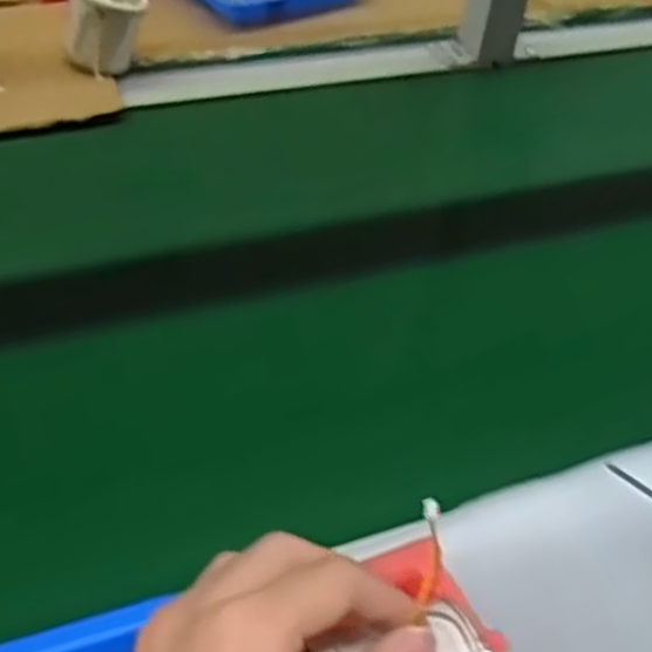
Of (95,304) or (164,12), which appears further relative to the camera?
(164,12)

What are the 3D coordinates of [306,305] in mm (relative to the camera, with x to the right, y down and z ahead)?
(-16, -18, 733)

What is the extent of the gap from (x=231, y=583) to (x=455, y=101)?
0.575 metres

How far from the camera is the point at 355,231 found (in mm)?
746

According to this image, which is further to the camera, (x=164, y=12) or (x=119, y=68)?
(x=164, y=12)

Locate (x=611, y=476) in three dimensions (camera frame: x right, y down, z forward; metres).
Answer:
(0.140, 0.074, 0.429)

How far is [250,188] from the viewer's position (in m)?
0.721

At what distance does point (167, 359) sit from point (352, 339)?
0.155 m

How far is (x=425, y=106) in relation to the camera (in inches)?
29.06

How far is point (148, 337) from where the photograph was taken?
0.693 meters

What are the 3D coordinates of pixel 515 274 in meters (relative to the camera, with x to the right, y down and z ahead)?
(0.155, -0.042, 0.710)

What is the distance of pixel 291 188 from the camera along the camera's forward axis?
2.399ft

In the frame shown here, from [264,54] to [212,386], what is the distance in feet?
0.934

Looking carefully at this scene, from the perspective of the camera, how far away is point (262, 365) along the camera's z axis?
0.720 metres

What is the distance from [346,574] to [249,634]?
0.044m

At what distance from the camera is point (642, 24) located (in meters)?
0.845

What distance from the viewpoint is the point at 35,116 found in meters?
0.611

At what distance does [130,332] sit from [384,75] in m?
0.302

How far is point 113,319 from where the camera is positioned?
0.682 m

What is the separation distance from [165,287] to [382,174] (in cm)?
20.8
